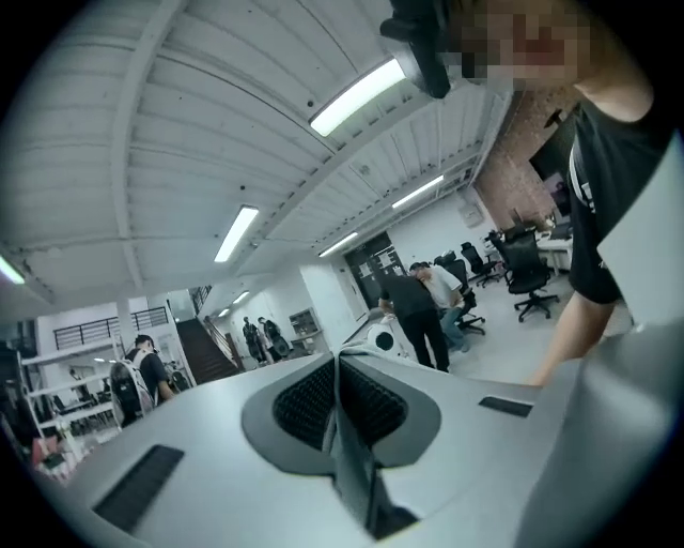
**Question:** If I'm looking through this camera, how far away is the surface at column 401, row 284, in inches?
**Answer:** 62.8 in

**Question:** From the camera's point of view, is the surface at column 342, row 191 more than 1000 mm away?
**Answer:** yes

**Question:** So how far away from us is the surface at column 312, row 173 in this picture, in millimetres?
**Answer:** 1950 mm

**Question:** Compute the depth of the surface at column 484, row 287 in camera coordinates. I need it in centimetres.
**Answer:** 298.1 cm

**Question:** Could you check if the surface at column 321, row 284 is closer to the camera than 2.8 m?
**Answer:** no

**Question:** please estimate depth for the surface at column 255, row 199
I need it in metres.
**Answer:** 1.935 m

